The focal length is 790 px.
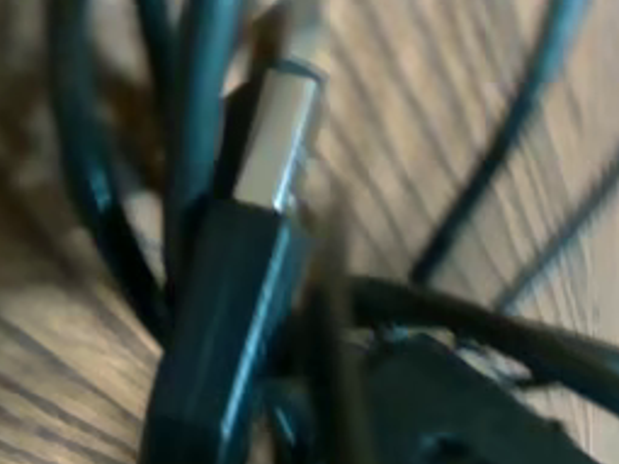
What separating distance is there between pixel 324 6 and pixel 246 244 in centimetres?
5.2

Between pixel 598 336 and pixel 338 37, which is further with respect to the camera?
pixel 598 336

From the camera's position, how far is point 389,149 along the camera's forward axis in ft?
0.522

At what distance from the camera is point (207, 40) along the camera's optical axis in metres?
0.089

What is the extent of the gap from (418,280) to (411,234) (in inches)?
0.58

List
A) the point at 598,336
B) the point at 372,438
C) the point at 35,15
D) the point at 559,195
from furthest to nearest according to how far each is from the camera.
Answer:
the point at 598,336 → the point at 559,195 → the point at 372,438 → the point at 35,15

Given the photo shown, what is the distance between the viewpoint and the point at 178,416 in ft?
0.270

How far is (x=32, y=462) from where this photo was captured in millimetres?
113

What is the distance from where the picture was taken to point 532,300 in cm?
27.7

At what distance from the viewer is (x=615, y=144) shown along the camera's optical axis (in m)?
0.272

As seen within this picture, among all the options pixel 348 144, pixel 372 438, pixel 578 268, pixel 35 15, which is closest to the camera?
pixel 35 15

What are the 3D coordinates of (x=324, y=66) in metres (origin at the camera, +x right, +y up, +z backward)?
(0.002, 0.026, -0.131)

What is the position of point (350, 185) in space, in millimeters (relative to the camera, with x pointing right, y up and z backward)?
(7, 8, -153)

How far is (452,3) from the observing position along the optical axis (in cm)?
15.5

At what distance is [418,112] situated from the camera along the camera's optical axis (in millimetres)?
162

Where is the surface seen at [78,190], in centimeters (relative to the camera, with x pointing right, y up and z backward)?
(-2.9, 0.5, -9.7)

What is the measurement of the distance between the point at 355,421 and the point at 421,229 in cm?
7.9

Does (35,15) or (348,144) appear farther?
(348,144)

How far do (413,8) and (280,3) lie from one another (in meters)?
0.039

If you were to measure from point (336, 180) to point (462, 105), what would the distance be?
0.138ft

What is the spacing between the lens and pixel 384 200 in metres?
0.166

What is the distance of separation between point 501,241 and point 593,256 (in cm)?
9.7

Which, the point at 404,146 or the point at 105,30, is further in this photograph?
the point at 404,146
